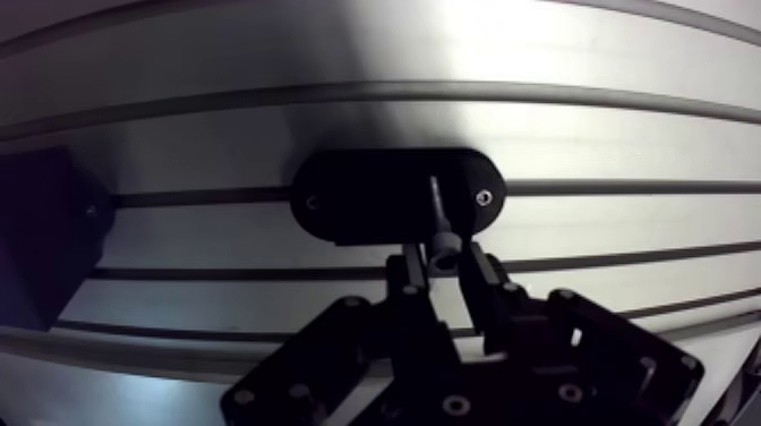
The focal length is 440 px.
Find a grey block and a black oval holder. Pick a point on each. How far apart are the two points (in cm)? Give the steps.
Grey block: at (34, 249), depth ≈ 16.9 cm
Black oval holder: at (350, 198), depth ≈ 20.3 cm
Offset across the image ≈ 15.9 cm
Depth offset = 20.3 - 16.9 = 3.4 cm
Total distance = √(offset across the image² + depth offset²) = √(15.9² + 3.4²) = 16.3 cm
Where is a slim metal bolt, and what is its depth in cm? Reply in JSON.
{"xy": [437, 210], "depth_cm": 18.4}
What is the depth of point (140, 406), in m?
0.293
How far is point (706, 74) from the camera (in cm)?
17.7
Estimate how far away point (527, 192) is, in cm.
21.8
